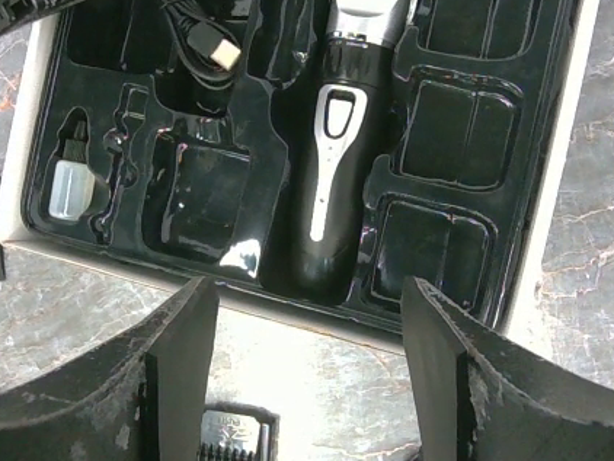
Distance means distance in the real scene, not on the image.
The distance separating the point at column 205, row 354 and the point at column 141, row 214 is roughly seventeen centimetres.
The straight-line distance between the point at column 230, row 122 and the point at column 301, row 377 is fifteen centimetres.
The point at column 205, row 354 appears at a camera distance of fourteen centimetres.
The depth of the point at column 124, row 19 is thirty-four centimetres.
